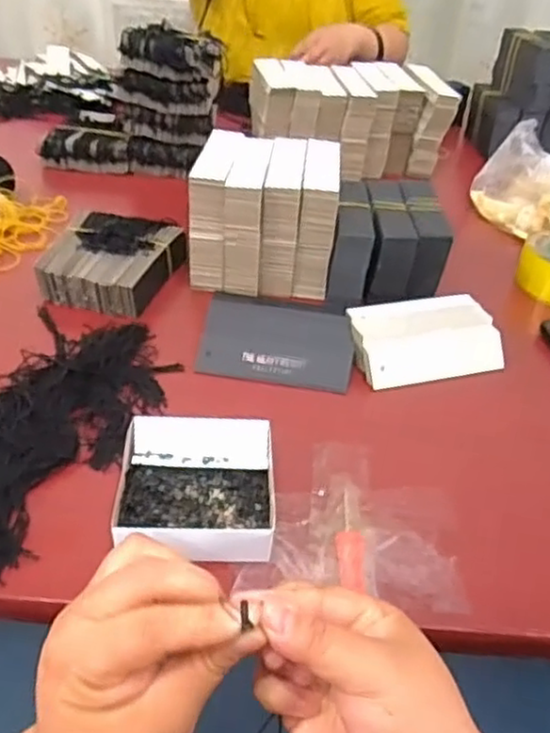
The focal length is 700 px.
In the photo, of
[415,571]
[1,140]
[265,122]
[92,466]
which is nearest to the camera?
[415,571]

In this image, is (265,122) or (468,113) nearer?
(265,122)

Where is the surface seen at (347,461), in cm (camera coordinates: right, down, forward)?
(5.2, 7.0, 50.1)

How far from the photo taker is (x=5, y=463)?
0.462m

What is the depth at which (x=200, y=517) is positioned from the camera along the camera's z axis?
0.448 metres

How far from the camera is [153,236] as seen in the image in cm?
69.1

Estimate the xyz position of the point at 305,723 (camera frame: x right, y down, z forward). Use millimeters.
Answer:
(14, 162, 301)

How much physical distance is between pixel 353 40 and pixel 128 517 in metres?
1.148

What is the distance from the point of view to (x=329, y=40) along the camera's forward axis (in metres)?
1.337

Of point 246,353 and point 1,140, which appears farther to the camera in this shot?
point 1,140

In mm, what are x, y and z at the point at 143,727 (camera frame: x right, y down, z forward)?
(-54, 148, 272)

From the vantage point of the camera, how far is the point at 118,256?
2.185 feet

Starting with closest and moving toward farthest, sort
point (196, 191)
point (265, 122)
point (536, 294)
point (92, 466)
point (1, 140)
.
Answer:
point (92, 466) → point (196, 191) → point (536, 294) → point (265, 122) → point (1, 140)

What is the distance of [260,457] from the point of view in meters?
0.486

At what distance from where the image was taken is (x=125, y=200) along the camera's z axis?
0.896m

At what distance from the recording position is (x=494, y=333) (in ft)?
2.018

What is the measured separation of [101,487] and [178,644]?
8.86 inches

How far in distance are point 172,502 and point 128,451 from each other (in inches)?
1.98

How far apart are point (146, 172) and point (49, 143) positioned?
0.120m

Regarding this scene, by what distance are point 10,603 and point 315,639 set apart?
21.0cm

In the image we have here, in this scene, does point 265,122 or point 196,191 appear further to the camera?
point 265,122

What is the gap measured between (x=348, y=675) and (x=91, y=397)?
328mm

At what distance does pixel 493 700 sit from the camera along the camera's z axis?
3.788 ft
